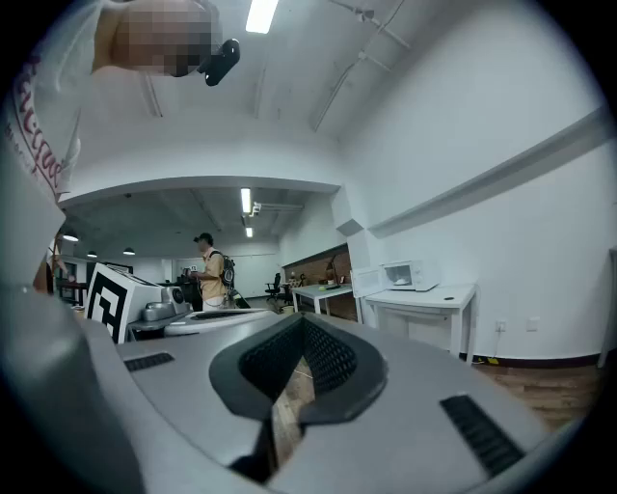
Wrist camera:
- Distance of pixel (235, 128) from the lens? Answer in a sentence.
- Its depth is about 5.2 feet.
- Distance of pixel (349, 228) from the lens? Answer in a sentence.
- Its depth is about 6.3 feet.
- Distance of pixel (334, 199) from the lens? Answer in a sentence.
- Its depth is about 6.9 feet.
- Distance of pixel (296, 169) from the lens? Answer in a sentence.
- Its depth is about 5.7 feet.
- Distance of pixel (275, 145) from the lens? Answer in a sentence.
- Its depth is about 5.6 feet.
